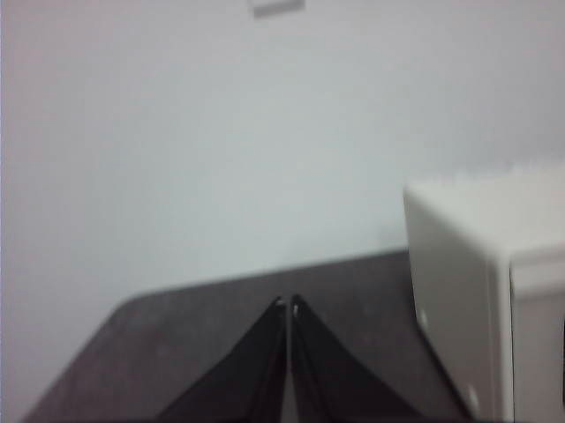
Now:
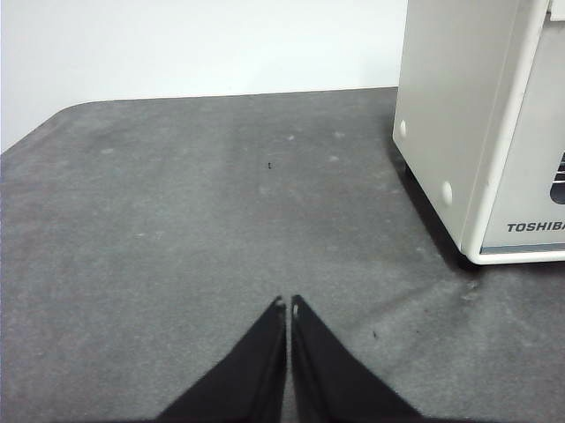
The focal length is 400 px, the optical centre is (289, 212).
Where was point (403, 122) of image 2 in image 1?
[423, 313]
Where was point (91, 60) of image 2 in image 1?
[146, 260]
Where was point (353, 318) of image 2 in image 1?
out of view
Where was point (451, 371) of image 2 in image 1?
out of view
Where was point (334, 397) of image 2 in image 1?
on the gripper
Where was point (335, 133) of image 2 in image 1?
[364, 310]
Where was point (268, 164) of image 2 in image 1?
hidden
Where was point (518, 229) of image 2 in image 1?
out of view
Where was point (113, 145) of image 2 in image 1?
[167, 343]
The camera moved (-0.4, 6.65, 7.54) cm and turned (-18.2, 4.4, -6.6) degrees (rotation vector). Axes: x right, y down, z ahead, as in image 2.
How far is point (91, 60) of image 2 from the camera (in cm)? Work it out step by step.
Same point in image 1: (146, 260)
Lens distortion: small
Corrected for the turn = (146, 260) rotated by (18.2, -4.4, 6.6) degrees = (110, 112)
Shift in y = 112 - 60 = 52 px
Pixels from centre = 112 - 212 = -100 px
Depth = (focal length · move down - pixels from centre · move ahead) / shift = (400 · 6.65 - (-100) · 7.54) / 52 = (2660 - (-754)) / 52 = 3414 / 52 = 65.7 cm
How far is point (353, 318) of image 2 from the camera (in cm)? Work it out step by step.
Same point in image 1: out of view, so can't triangulate
Depth by eye ≈ 27.0 cm
